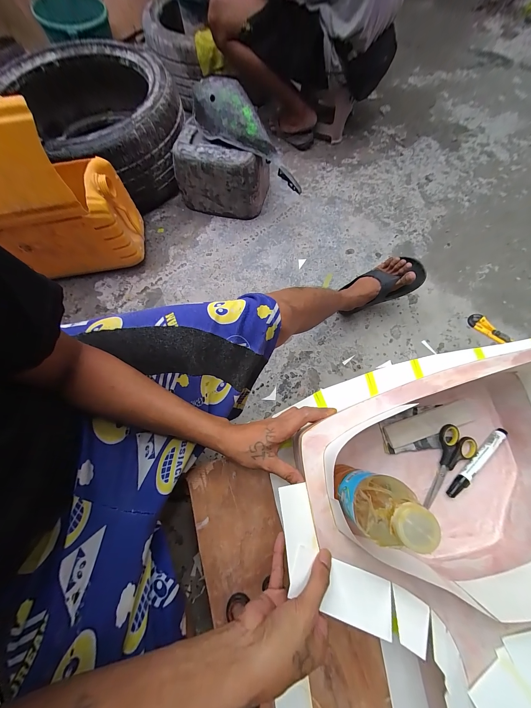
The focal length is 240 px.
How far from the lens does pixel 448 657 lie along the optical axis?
0.797 ft

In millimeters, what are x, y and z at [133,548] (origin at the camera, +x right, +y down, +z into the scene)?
(-179, 265, 326)

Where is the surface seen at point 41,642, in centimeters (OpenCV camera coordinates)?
(-26.2, 33.8, 28.1)

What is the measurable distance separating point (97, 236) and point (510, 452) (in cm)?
108.9

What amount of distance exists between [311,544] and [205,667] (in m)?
0.14

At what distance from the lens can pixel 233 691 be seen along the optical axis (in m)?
0.20

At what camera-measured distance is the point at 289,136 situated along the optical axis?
1.09 m

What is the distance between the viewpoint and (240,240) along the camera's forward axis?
2.996 ft

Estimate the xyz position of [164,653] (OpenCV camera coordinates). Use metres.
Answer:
(-0.092, 0.275, 0.221)

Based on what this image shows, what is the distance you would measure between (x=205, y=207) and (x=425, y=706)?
129.9cm

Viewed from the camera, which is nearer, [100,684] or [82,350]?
[100,684]

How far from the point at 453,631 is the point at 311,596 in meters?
0.17

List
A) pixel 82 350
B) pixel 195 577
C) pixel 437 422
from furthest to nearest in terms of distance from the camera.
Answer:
pixel 195 577 → pixel 437 422 → pixel 82 350

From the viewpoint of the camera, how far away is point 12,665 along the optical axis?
273 millimetres

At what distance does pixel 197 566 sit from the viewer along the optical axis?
58.6 centimetres

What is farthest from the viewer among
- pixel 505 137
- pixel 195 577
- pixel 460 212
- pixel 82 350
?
pixel 505 137

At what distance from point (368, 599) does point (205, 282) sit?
2.818 ft

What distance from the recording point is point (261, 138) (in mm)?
749

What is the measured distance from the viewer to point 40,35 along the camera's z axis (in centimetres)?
118.0

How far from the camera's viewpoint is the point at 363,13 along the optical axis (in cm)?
76.6

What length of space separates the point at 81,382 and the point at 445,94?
196.9cm

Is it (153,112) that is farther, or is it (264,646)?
(153,112)

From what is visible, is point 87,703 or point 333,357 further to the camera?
point 333,357
